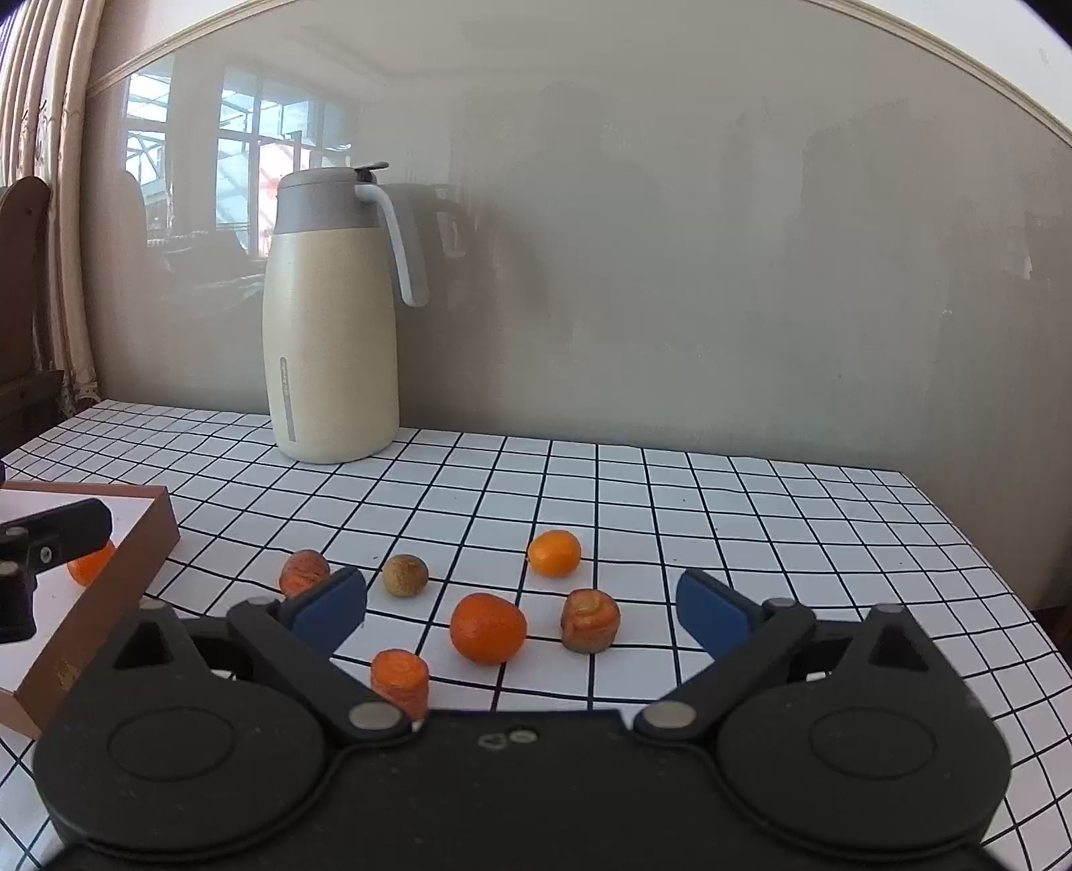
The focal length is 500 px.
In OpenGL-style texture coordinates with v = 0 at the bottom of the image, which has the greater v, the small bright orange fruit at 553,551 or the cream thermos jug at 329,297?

the cream thermos jug

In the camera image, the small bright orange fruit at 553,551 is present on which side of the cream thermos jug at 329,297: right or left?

right

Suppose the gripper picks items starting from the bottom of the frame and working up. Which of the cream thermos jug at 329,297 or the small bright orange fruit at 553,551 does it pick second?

the cream thermos jug

